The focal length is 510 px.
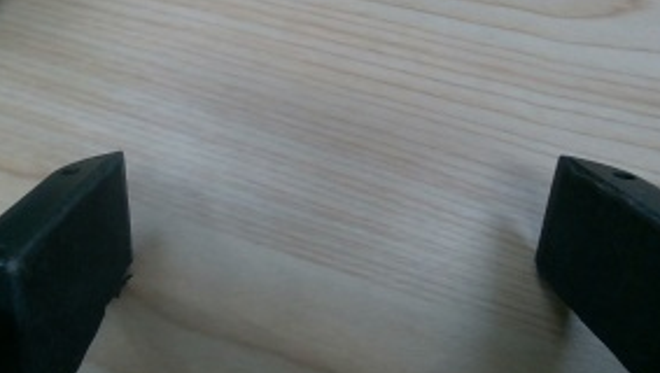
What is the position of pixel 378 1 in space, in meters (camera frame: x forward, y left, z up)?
(0.131, -0.013, 0.048)

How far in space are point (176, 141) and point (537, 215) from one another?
7.8 centimetres

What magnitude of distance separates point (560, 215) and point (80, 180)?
0.250 ft

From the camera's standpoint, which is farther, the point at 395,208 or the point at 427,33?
the point at 427,33

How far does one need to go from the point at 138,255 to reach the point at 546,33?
0.110 m

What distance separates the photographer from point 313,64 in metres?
0.121

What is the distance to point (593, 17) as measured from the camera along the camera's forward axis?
0.133 metres

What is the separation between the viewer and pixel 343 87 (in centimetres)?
11.9

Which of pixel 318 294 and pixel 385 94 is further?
pixel 385 94

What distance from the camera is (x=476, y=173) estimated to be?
4.40 inches

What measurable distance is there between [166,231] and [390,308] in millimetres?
46

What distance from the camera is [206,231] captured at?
0.333 ft

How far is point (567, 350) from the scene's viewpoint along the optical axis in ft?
0.320

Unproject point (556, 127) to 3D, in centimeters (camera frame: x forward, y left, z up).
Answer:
(11.8, -5.0, 1.4)

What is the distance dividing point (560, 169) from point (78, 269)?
0.076 metres

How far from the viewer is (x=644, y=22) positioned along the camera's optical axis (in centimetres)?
13.3

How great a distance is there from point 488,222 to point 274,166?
0.046 metres

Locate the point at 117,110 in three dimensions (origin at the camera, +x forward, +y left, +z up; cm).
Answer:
(11.2, 4.9, 1.7)

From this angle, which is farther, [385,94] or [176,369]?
[385,94]

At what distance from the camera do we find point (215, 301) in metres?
0.096

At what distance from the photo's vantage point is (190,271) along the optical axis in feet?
0.322
